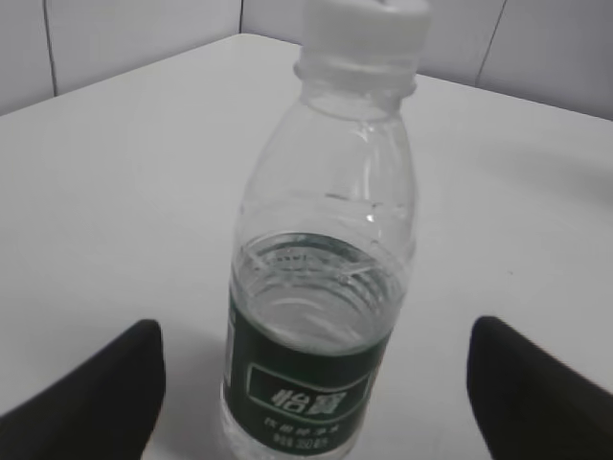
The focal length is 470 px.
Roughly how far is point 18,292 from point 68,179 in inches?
4.47

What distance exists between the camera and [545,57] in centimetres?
64.4

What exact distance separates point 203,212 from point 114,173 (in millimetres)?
78

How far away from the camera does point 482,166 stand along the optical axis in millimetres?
456

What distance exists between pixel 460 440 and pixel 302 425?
9.1cm

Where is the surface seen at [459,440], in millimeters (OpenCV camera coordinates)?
(67, 99, 208)

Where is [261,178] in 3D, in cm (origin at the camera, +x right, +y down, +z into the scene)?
(-3.6, -2.9, 38.0)

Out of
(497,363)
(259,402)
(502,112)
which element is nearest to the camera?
(497,363)

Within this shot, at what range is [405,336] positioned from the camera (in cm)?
25.5

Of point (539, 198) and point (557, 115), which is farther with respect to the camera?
point (557, 115)

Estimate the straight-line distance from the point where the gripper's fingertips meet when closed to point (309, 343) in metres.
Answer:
0.018

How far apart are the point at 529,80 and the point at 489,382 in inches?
26.00

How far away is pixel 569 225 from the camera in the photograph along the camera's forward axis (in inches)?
15.11

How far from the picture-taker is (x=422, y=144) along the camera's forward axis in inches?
18.91

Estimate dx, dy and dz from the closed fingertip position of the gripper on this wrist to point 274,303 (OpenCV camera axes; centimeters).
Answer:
(-1.2, -1.0, 1.6)

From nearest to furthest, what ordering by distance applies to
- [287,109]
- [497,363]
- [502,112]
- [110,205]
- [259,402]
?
[497,363] → [259,402] → [110,205] → [287,109] → [502,112]

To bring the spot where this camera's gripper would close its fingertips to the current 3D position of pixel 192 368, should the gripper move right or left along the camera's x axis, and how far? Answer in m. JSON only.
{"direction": "left", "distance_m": 0.056}

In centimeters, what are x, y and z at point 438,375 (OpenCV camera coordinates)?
(6.6, 8.0, 23.6)

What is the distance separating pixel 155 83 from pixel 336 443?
45.0 cm

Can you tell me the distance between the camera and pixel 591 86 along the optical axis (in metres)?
0.641

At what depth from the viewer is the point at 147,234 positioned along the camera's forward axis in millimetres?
297

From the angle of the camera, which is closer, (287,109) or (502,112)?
(287,109)

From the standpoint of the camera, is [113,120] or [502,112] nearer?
[113,120]

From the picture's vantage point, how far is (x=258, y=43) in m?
0.730

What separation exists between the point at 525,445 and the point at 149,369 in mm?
81

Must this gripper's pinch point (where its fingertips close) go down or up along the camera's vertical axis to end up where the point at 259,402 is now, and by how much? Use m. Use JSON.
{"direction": "down", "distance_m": 0.026}

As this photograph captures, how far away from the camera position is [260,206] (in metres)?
0.346
